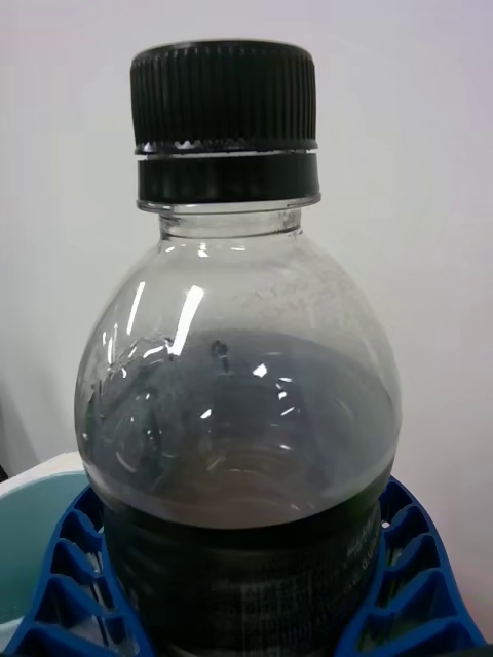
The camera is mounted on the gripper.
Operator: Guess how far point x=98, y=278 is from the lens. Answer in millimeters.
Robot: 552 millimeters
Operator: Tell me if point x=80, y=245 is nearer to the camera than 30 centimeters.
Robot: No
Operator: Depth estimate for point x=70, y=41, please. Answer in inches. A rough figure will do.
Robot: 17 inches
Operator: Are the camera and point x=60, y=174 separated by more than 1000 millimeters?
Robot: No
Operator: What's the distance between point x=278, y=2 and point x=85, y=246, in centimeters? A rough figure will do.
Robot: 36 centimeters
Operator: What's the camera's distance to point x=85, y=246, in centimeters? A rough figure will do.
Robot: 54 centimeters
